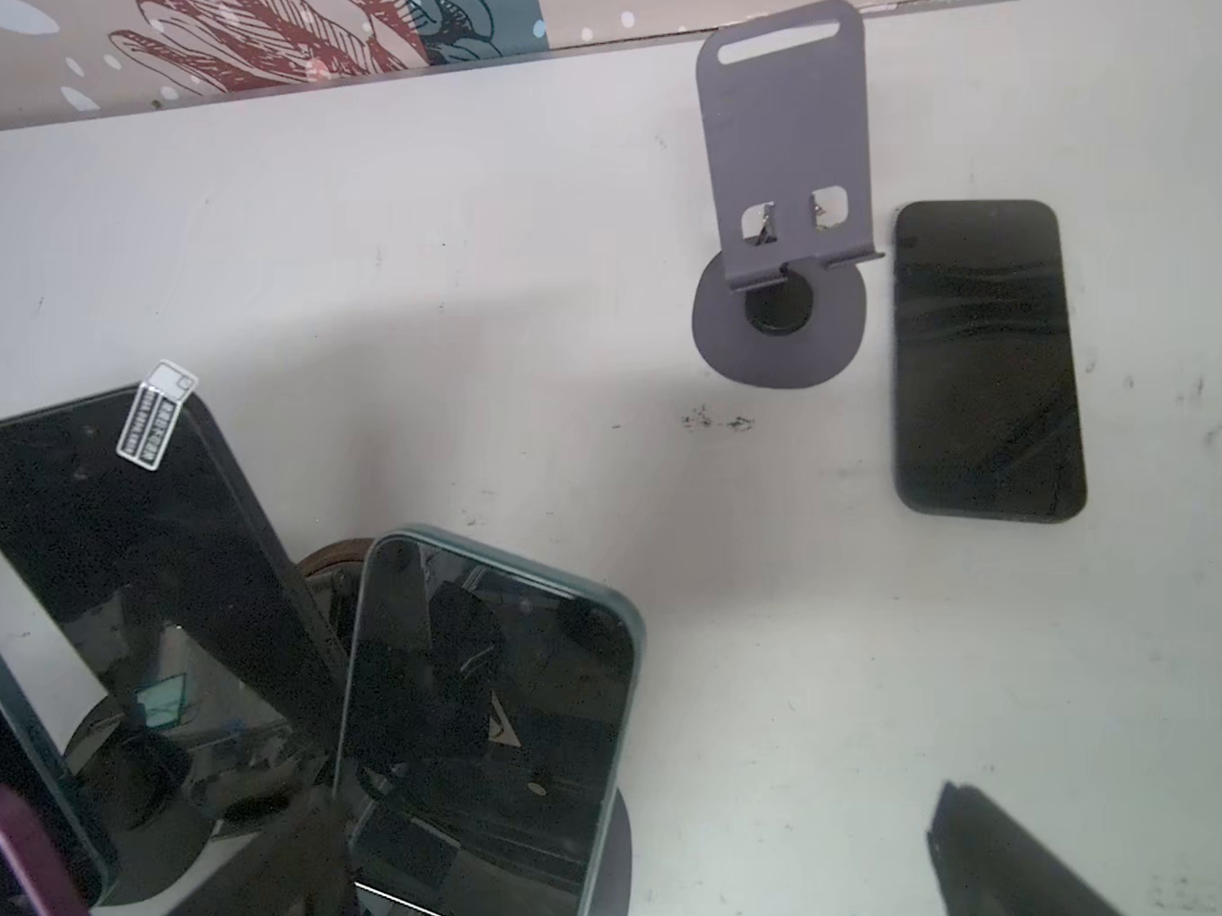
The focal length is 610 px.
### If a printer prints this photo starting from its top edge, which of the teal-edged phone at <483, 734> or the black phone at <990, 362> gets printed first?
the black phone

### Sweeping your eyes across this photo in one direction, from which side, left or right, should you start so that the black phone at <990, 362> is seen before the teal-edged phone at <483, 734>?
right

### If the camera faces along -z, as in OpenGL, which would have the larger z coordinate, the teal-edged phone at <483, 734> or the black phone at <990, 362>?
the teal-edged phone

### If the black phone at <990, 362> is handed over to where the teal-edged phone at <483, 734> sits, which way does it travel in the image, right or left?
left

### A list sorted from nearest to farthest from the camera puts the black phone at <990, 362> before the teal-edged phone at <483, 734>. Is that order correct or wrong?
wrong

